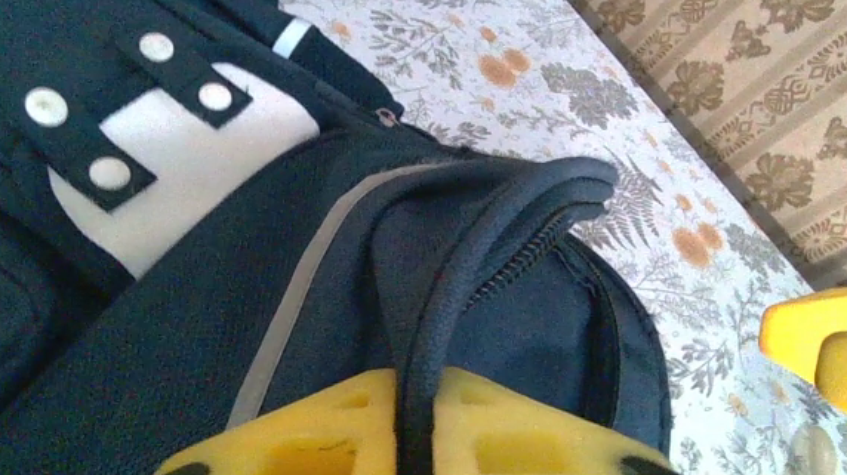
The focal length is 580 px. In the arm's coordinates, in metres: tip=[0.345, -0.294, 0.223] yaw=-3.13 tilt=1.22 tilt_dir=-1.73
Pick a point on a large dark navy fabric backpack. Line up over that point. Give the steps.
Large dark navy fabric backpack: pixel (91, 215)
Spot straight below the gripper: below the image
Gap right in the image: about -0.075 m
Gap up in the image: about 0.092 m
Image right, in the arm's axes = (cos(yaw), sin(yaw)) = (cos(-3.13), sin(-3.13)) = (-1.000, -0.012)
Image up, in the arm's axes = (-sin(yaw), cos(yaw)) = (0.012, -1.000)
Move = gap right * image right + gap up * image up = -0.075 * (-1.000, -0.012) + 0.092 * (0.012, -1.000) = (0.076, -0.091) m
Goal = tip + move = (0.345, -0.294) + (0.076, -0.091) = (0.421, -0.385) m
Distance to move = sqrt(0.076^2 + (-0.091)^2) = 0.119 m
Lined up already (within 0.02 m)? 0.119 >= 0.02, so no
